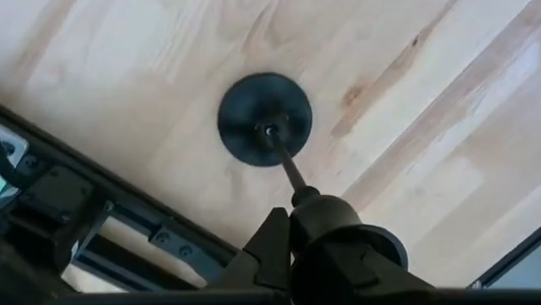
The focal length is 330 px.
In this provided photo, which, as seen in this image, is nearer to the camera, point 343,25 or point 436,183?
point 343,25

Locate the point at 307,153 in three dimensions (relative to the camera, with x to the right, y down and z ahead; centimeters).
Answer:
(2.9, 0.1, 25.8)

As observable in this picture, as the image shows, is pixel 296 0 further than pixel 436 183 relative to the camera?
No

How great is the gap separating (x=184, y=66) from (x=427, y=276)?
301 mm

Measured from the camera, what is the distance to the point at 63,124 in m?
0.226

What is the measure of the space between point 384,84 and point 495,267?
0.237 m

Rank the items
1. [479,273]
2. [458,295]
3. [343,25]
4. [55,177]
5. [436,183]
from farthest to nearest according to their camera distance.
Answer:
1. [479,273]
2. [436,183]
3. [343,25]
4. [55,177]
5. [458,295]

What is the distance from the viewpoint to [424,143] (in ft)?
0.879

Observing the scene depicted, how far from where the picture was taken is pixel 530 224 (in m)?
0.316

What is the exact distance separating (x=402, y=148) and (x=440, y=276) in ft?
0.508

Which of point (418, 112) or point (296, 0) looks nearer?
point (296, 0)

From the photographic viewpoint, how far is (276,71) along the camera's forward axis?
23.1 centimetres

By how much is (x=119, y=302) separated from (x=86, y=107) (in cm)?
22.5

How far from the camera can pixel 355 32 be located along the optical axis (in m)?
0.228

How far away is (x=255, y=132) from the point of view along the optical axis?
24.1 centimetres

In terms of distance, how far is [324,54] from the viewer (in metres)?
0.231

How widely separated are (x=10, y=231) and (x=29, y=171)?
54 mm

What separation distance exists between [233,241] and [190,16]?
0.181 m

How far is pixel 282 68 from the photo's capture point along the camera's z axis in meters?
0.231

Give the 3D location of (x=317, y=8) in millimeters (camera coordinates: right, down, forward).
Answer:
(31, -95, 219)

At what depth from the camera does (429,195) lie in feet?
0.944

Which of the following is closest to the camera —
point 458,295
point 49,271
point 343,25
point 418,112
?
point 458,295

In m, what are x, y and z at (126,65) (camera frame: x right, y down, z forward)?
(-0.097, -0.059, 0.217)
